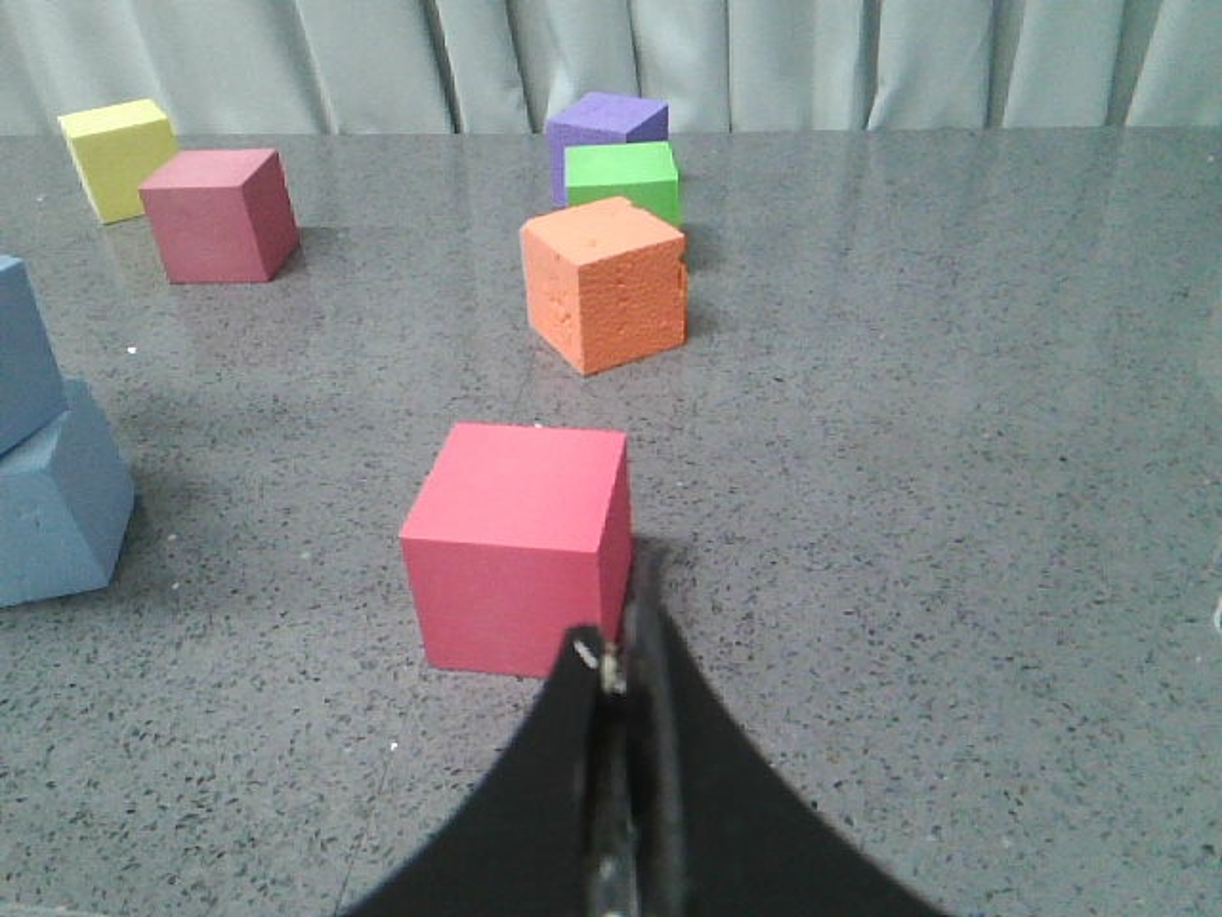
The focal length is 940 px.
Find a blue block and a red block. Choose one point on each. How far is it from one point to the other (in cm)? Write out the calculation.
Blue block: at (65, 482), depth ≈ 33.9 cm
Red block: at (516, 535), depth ≈ 28.2 cm
Offset across the image ≈ 16.7 cm
Depth offset = 33.9 - 28.2 = 5.7 cm
Total distance = sqrt(offset across the image^2 + depth offset^2) = sqrt(16.7^2 + 5.7^2) = 17.6 cm
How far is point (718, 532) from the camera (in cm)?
36.7
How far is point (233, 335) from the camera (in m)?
0.512
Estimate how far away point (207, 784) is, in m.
0.287
